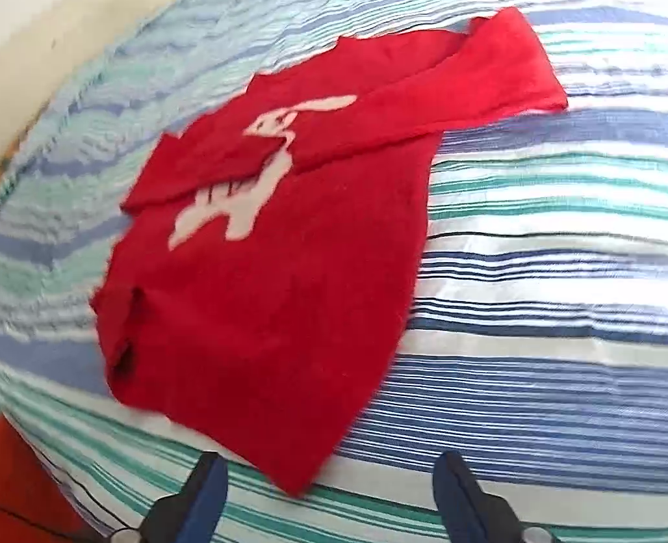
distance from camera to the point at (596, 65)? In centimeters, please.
Approx. 24 cm.

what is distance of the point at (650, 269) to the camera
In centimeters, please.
Approx. 14 cm.

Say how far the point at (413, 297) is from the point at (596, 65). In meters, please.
Approx. 0.26 m.

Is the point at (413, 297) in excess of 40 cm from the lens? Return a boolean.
False

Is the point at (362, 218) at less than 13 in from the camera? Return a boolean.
True

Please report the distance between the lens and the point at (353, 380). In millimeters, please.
Approx. 178 mm.

